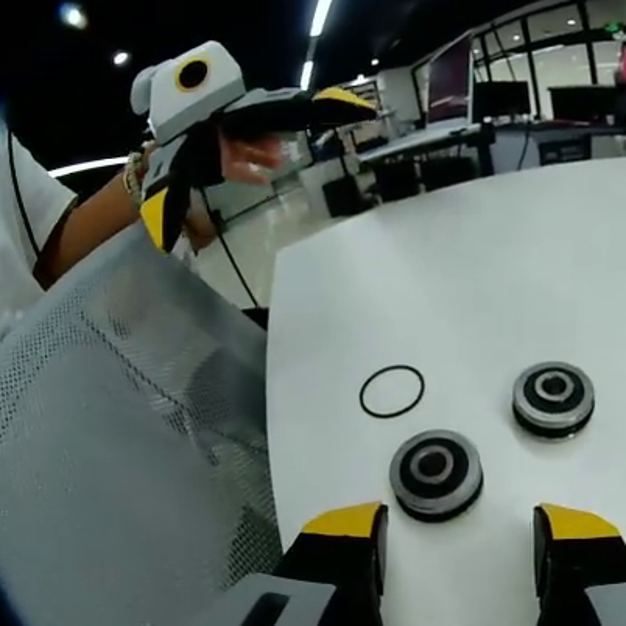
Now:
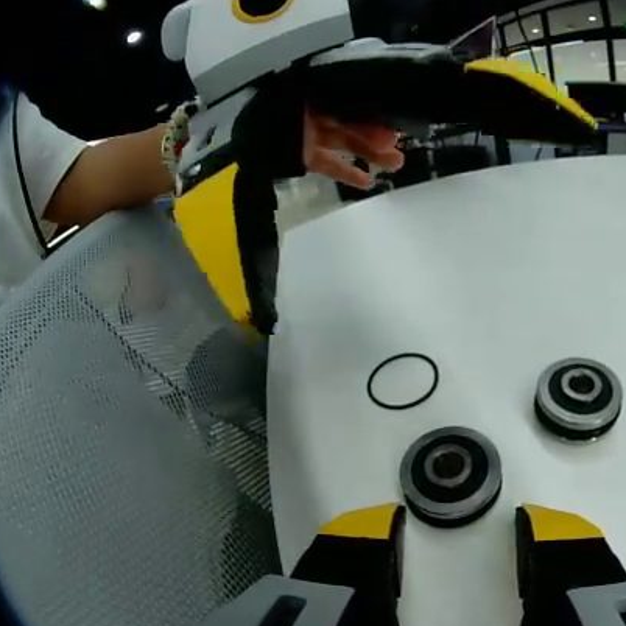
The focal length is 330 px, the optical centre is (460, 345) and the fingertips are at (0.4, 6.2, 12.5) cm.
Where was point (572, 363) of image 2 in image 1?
[546, 367]
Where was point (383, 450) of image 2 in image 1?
[375, 455]
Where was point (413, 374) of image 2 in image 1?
[401, 384]
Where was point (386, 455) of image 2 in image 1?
[378, 459]
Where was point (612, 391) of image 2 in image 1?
[584, 391]
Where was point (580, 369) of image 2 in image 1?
[553, 372]
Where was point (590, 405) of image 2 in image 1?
[563, 405]
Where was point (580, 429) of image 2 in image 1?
[554, 427]
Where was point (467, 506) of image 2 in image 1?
[450, 501]
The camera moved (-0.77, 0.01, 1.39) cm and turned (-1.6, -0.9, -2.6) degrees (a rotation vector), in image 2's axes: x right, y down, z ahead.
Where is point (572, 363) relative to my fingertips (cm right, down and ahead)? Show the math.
Same point in image 1: (546, 367)
Lens distortion: too large to triangulate
Depth by eye ≈ 15.9 cm
Right of the camera ≈ 5.6 cm
Down from the camera ≈ 0.9 cm
From the fingertips = (right, down, depth) − fingertips = (5.6, 0.9, 15.9) − (0.4, 6.2, 12.5) = (5.2, -5.3, 3.4) cm
Between the fingers? no
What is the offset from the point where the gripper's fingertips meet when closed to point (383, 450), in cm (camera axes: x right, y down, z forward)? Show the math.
Same point in image 1: (375, 455)
Lens distortion: small
With the camera's turn undone = (375, 455) rotated by (1.6, 0.9, 2.6) degrees = (377, 441)
Parallax in y = 441 − 450 = -9 px, too small to triangulate
Depth by eye ≈ 15.6 cm
Right of the camera ≈ -3.8 cm
Down from the camera ≈ 5.3 cm
From the fingertips = (right, down, depth) − fingertips = (-3.8, 5.3, 15.6) − (0.4, 6.2, 12.5) = (-4.2, -0.9, 3.1) cm
Between the fingers? no
